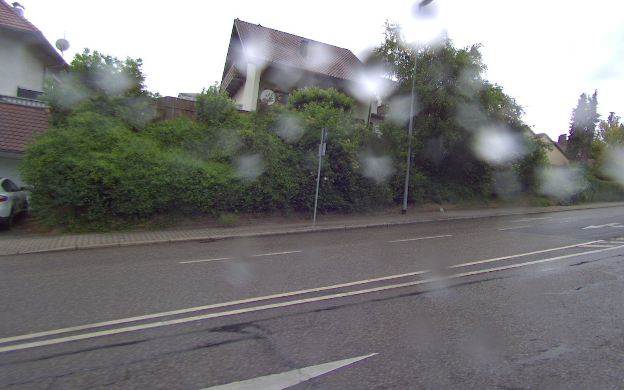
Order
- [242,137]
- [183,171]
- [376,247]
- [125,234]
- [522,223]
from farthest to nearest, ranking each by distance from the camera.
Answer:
[522,223] → [242,137] → [183,171] → [125,234] → [376,247]

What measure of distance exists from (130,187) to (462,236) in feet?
34.5

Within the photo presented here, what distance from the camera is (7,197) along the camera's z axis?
1107 centimetres

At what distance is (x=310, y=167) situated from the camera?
1500cm

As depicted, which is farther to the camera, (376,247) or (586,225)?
(586,225)

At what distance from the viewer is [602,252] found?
9.01 meters

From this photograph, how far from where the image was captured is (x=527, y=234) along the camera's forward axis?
1189 centimetres

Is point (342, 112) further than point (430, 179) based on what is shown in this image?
No

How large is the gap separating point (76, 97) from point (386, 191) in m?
13.2

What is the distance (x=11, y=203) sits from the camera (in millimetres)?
11635

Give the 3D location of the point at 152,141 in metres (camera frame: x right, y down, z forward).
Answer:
(-5.79, -1.89, 13.45)

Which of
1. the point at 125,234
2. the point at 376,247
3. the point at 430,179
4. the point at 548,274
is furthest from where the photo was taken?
the point at 430,179

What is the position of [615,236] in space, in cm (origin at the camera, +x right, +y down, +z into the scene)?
(984, 130, 1177)

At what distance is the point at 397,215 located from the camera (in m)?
16.5

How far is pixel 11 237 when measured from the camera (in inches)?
378

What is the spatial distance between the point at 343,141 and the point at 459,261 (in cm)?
831

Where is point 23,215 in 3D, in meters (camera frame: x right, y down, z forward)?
(-9.90, 0.68, 12.78)

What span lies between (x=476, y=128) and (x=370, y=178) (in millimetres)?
6863

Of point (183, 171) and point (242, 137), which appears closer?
point (183, 171)

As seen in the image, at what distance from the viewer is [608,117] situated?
174 ft

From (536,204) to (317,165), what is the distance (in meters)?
21.8

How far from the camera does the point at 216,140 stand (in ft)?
49.8

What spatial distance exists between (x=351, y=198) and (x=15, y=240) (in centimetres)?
1172
